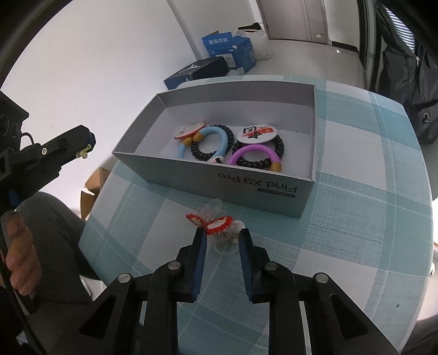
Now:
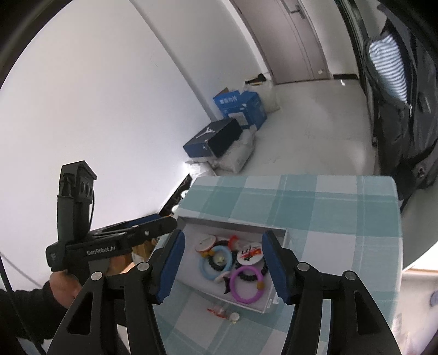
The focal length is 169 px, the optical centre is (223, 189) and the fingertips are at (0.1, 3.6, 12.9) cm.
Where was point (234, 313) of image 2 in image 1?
[234, 221]
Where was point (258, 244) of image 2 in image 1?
[267, 125]
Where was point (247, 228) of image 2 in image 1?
[254, 93]
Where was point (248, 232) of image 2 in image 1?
[255, 101]
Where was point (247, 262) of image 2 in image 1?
[254, 139]
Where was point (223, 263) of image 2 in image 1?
[213, 150]
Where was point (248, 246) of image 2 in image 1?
[252, 127]
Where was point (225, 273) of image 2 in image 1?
[218, 157]
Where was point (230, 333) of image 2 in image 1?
[228, 258]
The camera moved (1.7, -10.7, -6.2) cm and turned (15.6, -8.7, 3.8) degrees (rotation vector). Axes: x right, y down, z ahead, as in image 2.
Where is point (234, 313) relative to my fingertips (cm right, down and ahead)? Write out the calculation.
In image 1: (234, 221)
Lens distortion: too large to triangulate
Depth by eye ≈ 17.9 cm
Right of the camera ≈ 1.4 cm
Down from the camera ≈ 16.5 cm
Offset = (right, down, depth) - fingertips = (1.4, 16.5, 17.9) - (0.1, 3.6, 12.9) = (1.3, 12.9, 5.0) cm
Between the fingers? no
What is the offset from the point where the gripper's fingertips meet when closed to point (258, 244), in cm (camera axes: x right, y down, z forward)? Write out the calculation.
In image 1: (267, 125)
Lens distortion: too large to triangulate
Depth by eye ≈ 23.4 cm
Right of the camera ≈ 5.2 cm
Down from the camera ≈ 8.1 cm
Offset = (right, down, depth) - fingertips = (5.2, 8.1, 23.4) - (0.1, 3.6, 12.9) = (5.1, 4.5, 10.5) cm
Between the fingers? no
